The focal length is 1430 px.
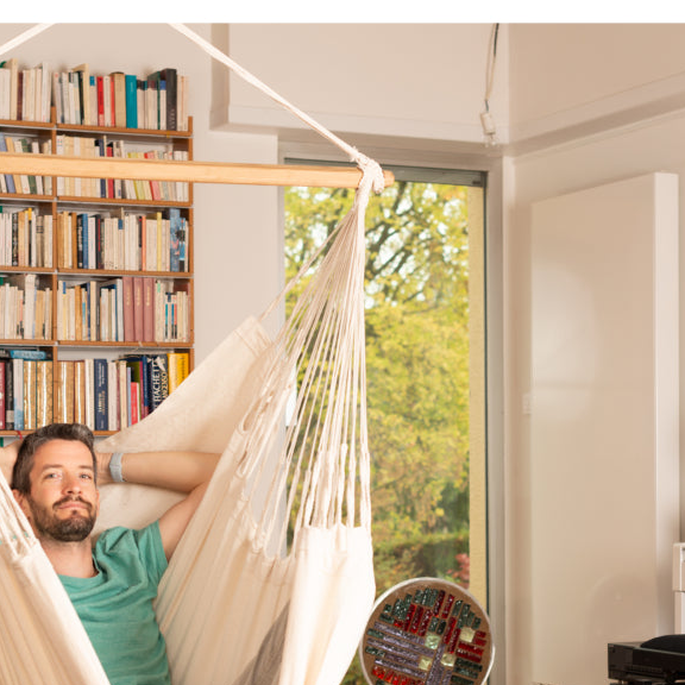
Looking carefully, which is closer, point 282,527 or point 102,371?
point 282,527

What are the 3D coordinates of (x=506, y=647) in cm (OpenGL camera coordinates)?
(63, -116, -543)

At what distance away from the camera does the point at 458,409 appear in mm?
5526

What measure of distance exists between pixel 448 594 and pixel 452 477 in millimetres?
777

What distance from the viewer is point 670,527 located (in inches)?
180

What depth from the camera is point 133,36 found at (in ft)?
16.6

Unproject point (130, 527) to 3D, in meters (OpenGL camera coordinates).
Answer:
(-0.46, -0.40, -3.07)

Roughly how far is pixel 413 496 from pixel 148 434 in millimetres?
2444

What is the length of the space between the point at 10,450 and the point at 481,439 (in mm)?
2932

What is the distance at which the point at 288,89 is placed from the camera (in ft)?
16.7

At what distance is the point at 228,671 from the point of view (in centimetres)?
270

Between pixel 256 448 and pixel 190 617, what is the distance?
359 millimetres

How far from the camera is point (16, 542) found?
2335 mm

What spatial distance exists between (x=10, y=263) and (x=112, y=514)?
185 centimetres

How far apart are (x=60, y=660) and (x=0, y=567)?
199 millimetres

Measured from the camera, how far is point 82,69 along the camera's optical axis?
486cm

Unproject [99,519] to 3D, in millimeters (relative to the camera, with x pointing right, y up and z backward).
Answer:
(-518, -376, -3042)

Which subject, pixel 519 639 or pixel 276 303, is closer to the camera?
pixel 276 303

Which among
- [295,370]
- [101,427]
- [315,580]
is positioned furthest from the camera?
[101,427]

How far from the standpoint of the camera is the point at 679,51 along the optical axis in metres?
4.58

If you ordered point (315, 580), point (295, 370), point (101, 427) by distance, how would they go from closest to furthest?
point (315, 580) < point (295, 370) < point (101, 427)

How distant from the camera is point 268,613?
2690 mm
